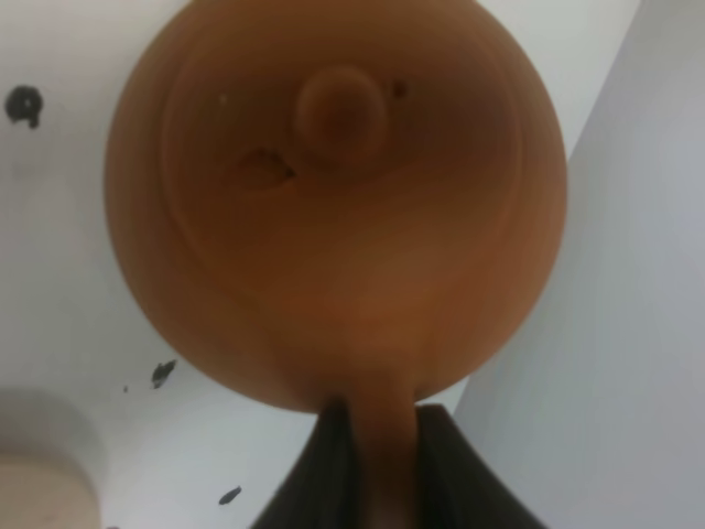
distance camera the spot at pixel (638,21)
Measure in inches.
The spot at pixel (638,21) sits about 17.3 in away.
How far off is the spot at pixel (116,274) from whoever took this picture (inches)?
8.1 in.
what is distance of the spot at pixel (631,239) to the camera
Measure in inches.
Depth: 17.2 in.
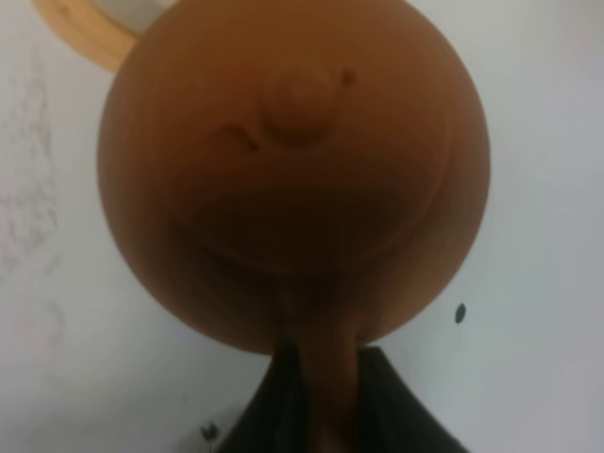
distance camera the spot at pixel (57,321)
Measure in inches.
The spot at pixel (57,321) sits about 7.1 in away.
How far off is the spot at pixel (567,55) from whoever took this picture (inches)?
12.8 in.
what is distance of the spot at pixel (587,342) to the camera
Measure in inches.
Depth: 14.8 in.
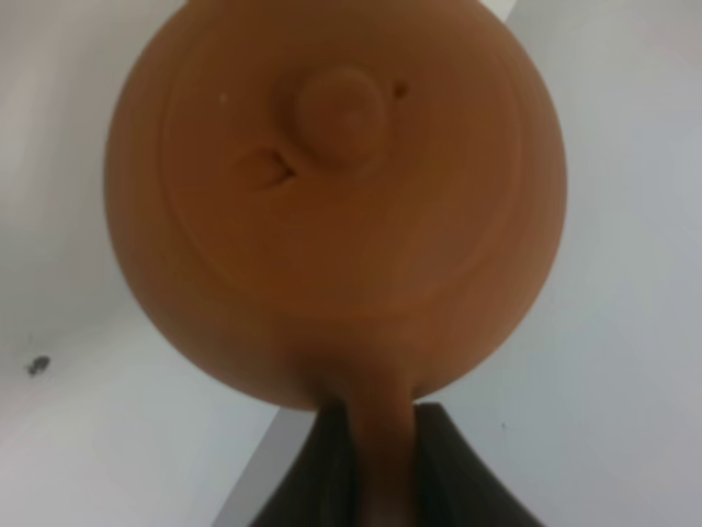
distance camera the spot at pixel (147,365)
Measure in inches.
The spot at pixel (147,365) sits about 10.4 in away.
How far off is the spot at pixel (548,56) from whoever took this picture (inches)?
15.2 in.
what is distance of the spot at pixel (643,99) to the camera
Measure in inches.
Depth: 14.6 in.
